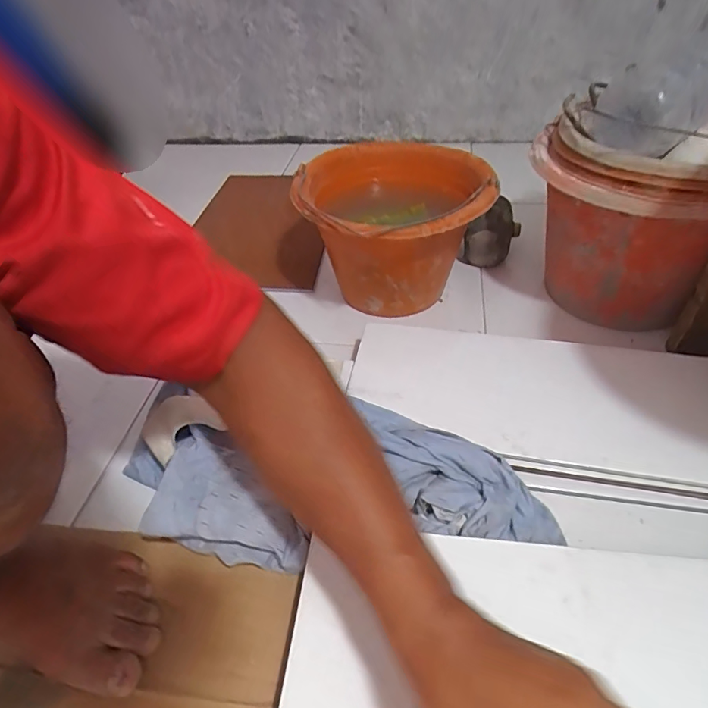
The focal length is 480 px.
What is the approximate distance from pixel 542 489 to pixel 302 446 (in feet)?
0.940

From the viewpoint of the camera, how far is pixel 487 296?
27.50 inches

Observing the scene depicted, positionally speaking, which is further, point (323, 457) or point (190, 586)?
point (190, 586)

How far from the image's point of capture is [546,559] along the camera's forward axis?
0.376 meters

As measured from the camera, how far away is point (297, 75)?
3.508 feet

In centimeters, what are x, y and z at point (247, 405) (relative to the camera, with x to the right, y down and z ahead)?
(-6.4, 3.1, 28.5)

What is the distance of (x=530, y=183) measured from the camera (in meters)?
1.119

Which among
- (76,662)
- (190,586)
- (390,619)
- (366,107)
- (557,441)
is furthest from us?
(366,107)

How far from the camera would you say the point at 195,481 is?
404 millimetres

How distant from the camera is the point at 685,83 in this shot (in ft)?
1.515

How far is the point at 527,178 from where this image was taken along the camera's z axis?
1101 millimetres

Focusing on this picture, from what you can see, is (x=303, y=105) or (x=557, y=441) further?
(x=303, y=105)

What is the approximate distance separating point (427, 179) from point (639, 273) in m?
0.305

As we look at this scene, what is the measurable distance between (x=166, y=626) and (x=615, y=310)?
601 mm

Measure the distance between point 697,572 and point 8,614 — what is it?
1.697 feet

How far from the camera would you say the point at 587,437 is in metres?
0.525

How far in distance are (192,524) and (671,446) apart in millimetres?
466

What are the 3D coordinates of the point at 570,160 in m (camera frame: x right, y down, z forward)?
(0.235, -0.211, 0.517)

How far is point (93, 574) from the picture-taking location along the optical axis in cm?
38.9

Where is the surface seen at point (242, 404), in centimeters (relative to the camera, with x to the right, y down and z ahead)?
(-6.8, 3.0, 28.8)

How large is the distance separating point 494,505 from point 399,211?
40.1 cm

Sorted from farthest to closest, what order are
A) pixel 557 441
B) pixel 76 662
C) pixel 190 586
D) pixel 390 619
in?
pixel 557 441
pixel 190 586
pixel 76 662
pixel 390 619

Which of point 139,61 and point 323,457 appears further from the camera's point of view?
point 139,61
